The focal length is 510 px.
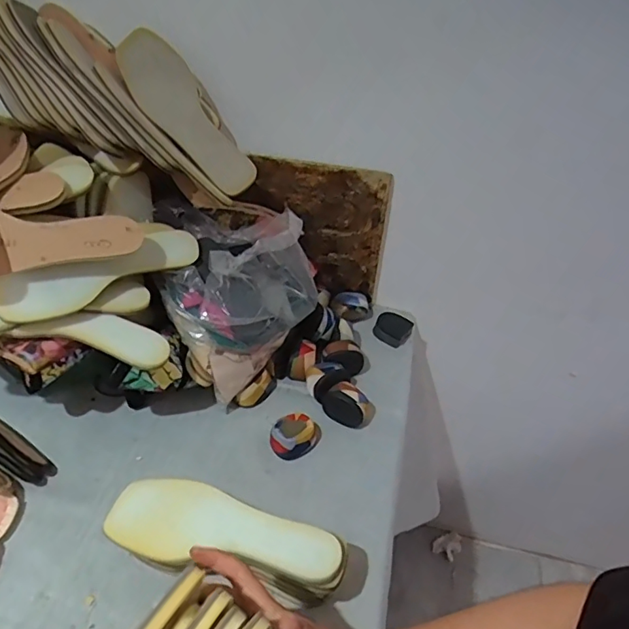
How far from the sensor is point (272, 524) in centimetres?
53.3

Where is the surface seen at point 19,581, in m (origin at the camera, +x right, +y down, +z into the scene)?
(-0.328, 0.297, 0.565)

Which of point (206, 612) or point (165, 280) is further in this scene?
point (165, 280)

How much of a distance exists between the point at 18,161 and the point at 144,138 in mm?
142

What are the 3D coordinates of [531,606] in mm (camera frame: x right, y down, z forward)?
(162, 218, 379)

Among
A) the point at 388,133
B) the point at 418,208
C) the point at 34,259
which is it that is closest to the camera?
the point at 34,259

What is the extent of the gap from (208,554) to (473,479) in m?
0.96

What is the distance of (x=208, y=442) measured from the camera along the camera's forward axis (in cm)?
69.6

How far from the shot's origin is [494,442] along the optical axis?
111.8cm

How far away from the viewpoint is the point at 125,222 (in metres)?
0.59

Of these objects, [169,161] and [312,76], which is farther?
[312,76]

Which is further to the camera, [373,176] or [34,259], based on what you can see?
[373,176]

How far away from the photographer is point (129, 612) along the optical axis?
0.54 metres

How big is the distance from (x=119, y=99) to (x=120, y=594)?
570 millimetres

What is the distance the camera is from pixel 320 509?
0.65 meters

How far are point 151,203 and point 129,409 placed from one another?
0.29 m

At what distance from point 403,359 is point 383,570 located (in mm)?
336

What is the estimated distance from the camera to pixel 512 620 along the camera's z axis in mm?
376

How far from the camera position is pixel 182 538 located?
519 millimetres

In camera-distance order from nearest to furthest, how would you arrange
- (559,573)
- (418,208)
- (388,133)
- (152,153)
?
(152,153) < (388,133) < (418,208) < (559,573)

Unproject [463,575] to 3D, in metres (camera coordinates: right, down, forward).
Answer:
(0.384, 0.674, 1.312)

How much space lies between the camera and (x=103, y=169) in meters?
0.65

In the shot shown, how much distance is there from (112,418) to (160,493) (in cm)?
22.8
